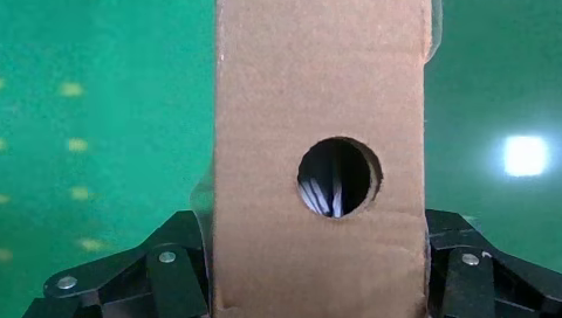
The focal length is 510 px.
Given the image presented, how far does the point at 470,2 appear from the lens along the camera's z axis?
2.300 ft

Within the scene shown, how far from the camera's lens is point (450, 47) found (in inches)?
27.17

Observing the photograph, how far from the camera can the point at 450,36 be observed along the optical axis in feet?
2.270

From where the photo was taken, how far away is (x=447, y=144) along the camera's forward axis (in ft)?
2.207

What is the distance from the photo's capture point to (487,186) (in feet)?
2.230

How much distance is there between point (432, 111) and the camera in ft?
2.217

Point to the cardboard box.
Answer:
[320, 144]

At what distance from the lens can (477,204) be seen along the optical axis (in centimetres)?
67.2
